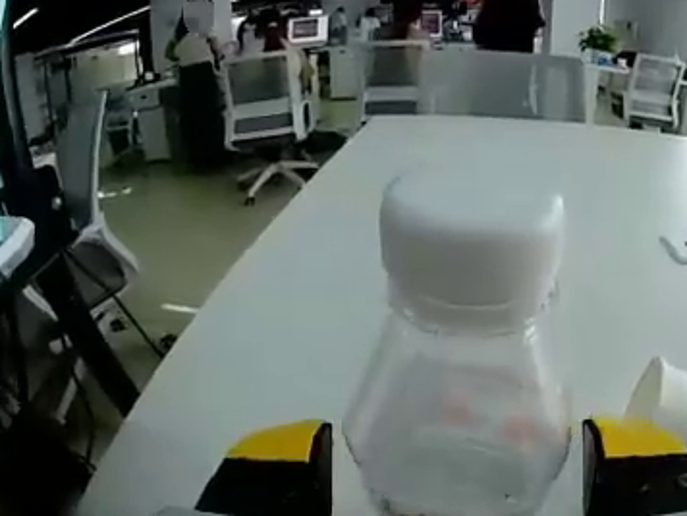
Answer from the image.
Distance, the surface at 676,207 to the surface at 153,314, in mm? Looks like 1855 mm.
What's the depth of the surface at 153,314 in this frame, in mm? About 1686 mm from the camera.
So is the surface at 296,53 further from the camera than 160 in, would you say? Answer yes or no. no
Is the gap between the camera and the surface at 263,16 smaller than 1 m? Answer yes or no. no
